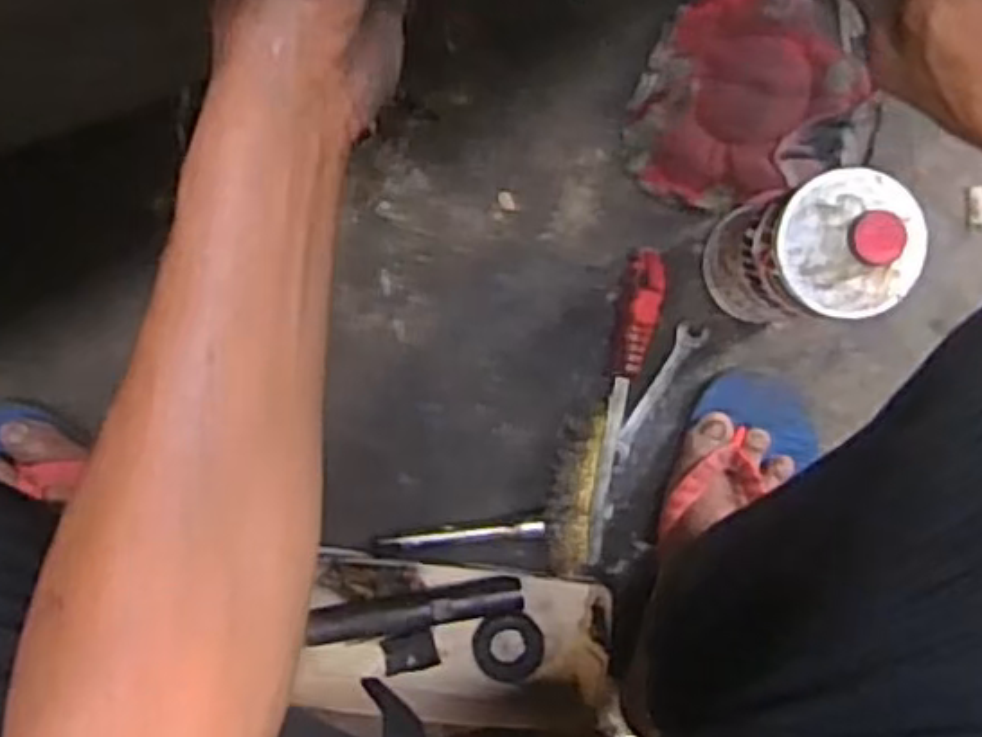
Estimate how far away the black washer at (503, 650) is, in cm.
81.5
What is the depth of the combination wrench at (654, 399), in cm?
81.5
